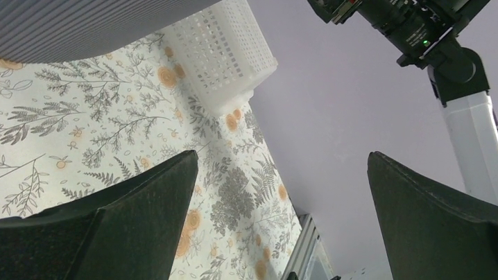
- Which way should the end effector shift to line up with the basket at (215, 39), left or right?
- Left
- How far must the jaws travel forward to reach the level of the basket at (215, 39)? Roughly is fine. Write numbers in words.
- Three hundred seventy-eight millimetres
